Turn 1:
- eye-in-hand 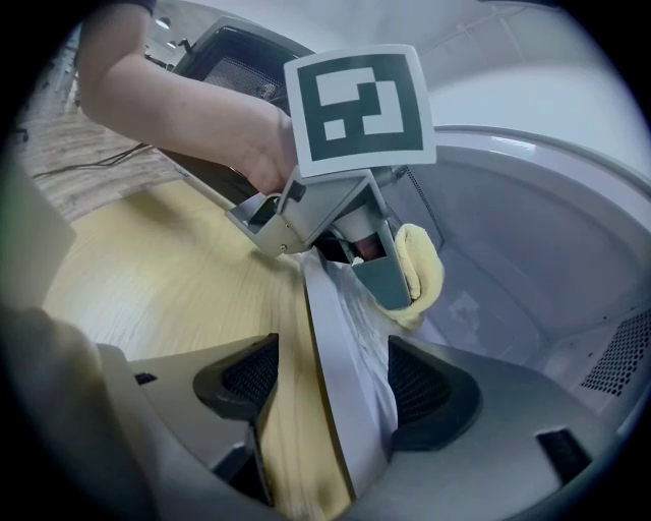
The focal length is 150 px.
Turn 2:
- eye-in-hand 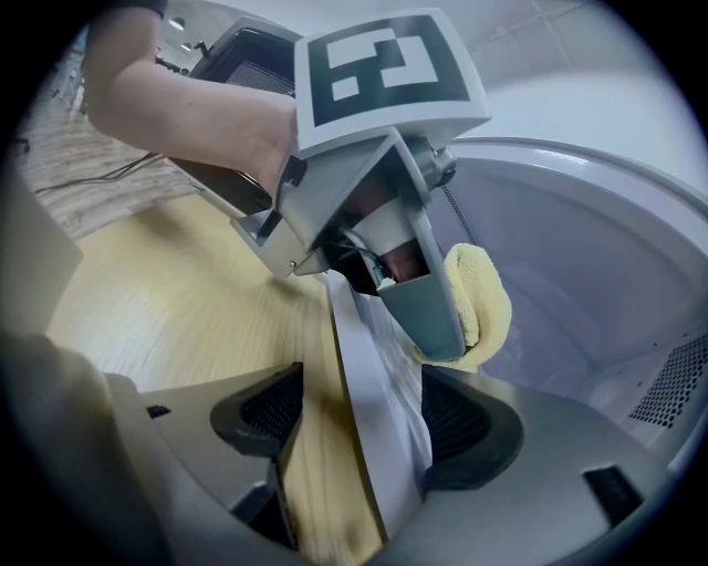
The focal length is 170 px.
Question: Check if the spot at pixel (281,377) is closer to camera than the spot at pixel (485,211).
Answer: Yes.

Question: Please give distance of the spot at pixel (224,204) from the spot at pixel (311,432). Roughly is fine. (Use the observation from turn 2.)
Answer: ~27cm.

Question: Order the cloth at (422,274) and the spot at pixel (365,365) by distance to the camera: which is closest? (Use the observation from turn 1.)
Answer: The spot at pixel (365,365).

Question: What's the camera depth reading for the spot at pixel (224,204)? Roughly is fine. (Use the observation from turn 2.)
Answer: ~18cm.

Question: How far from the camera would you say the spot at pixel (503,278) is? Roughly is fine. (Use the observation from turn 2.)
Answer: ~26cm.

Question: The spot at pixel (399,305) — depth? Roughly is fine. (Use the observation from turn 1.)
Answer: ~14cm.

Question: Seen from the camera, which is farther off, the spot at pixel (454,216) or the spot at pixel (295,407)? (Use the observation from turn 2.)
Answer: The spot at pixel (454,216).

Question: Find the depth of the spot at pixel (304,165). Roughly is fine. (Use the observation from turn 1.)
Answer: ~8cm.

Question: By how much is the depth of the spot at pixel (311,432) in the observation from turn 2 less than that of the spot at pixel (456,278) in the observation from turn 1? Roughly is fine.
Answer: 18cm.

